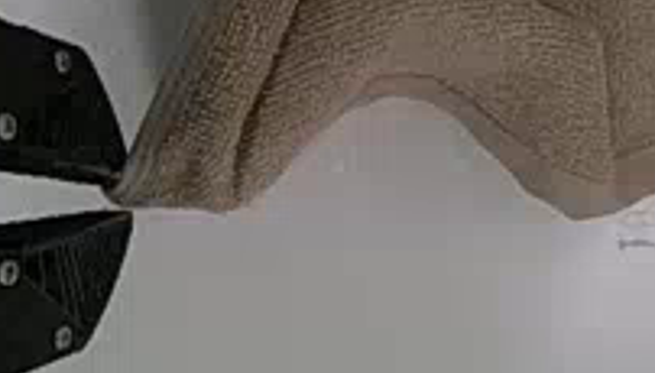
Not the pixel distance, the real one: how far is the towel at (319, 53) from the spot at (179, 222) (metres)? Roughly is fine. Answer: 0.10 meters
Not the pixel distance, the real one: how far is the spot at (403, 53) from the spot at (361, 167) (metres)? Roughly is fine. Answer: 0.06 meters
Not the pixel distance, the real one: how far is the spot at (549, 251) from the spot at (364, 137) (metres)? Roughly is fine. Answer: 0.09 meters
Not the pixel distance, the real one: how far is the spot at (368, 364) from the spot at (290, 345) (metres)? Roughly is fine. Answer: 0.03 meters
